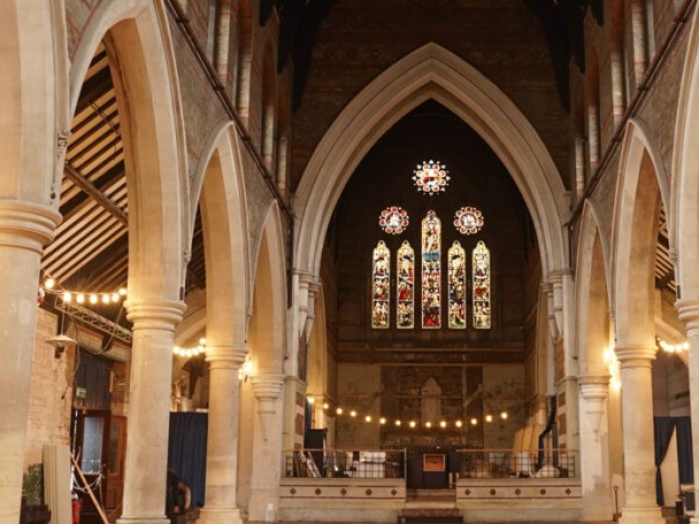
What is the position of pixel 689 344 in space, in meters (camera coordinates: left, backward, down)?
(-4.05, -11.00, 0.98)

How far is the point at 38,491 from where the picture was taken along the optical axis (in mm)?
16658

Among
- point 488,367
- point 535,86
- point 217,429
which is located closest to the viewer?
point 217,429

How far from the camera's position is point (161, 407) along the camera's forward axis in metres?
11.6

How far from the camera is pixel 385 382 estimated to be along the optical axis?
32119mm

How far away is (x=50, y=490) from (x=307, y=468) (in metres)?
6.09

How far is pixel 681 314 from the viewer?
37.1 ft

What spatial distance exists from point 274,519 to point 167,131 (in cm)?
980

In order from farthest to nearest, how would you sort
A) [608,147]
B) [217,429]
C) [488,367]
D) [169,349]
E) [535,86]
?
[488,367], [535,86], [608,147], [217,429], [169,349]

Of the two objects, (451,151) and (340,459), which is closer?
(340,459)

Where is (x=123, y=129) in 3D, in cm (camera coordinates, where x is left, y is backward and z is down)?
(266, -1158, -158)

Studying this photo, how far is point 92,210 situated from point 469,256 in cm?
1829

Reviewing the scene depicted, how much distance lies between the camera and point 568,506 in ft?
63.4

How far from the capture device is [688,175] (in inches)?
440

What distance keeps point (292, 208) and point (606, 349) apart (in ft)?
25.4

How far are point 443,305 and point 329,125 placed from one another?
11.6 meters

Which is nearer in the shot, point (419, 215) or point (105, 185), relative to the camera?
point (105, 185)

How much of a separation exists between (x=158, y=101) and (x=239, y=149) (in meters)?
4.66

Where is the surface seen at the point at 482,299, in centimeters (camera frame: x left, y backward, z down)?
(-463, -3239, 130)

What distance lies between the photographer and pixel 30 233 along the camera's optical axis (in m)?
7.84

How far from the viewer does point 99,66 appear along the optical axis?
47.3ft

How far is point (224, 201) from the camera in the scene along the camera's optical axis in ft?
51.0
